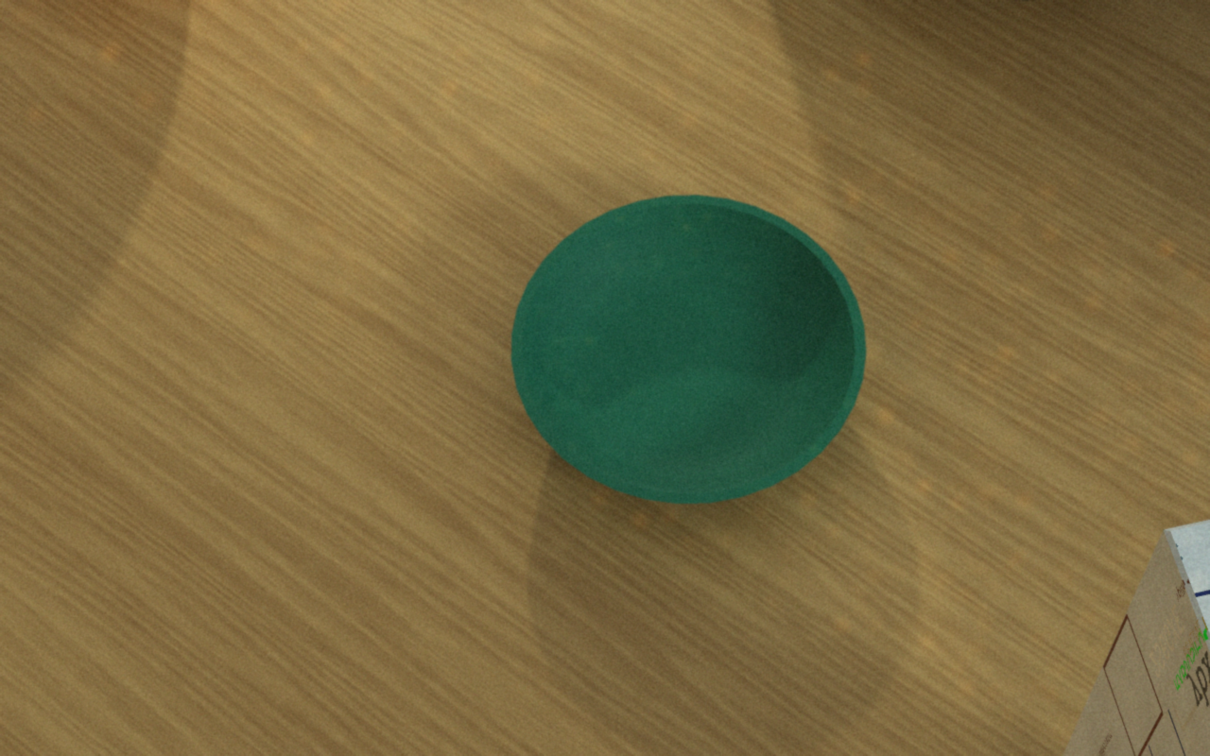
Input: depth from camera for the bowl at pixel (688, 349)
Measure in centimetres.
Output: about 63.1 centimeters
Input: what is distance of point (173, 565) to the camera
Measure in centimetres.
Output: about 60.8 centimeters
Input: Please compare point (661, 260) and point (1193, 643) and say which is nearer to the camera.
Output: point (1193, 643)
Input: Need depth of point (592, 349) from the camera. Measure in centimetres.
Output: about 63.1 centimeters
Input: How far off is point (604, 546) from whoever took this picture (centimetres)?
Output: about 60.7 centimeters
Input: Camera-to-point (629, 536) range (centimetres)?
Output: about 60.9 centimeters
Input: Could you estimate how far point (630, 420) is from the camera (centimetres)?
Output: about 62.1 centimeters
